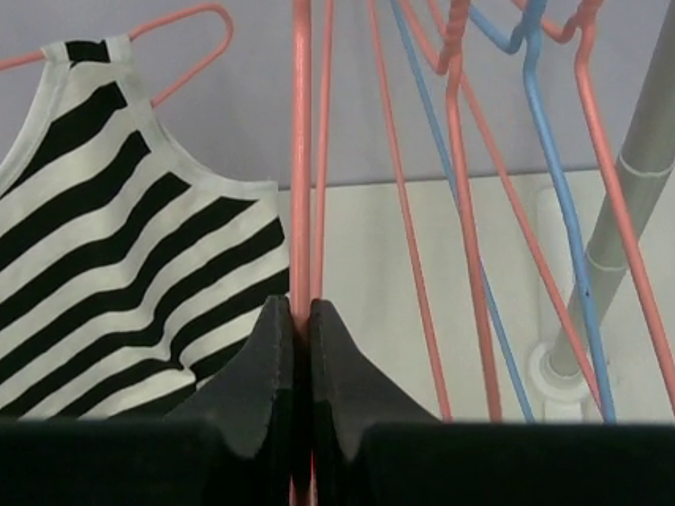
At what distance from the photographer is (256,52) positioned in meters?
0.516

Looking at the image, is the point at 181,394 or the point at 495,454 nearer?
the point at 495,454

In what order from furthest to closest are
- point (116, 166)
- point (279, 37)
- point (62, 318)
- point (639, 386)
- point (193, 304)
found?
1. point (639, 386)
2. point (279, 37)
3. point (193, 304)
4. point (62, 318)
5. point (116, 166)

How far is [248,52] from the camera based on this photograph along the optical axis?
51.6cm

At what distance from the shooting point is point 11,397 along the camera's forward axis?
1.426 feet

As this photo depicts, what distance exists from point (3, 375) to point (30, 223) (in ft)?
0.427

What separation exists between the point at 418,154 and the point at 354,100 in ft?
0.348

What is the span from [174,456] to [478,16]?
47.8 cm

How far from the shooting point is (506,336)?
0.593 m

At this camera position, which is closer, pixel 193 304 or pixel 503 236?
pixel 193 304

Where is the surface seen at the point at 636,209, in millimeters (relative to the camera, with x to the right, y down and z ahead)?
(134, -20, 282)

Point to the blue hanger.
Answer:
[538, 117]

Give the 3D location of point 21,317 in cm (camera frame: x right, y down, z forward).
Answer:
(-20.6, 4.2, 39.4)

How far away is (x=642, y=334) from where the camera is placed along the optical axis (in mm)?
571

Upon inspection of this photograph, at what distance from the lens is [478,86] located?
0.549 m

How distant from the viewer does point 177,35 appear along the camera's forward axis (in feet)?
1.642

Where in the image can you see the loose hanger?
(301, 83)

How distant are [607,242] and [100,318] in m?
0.324

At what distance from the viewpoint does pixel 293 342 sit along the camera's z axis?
0.116m
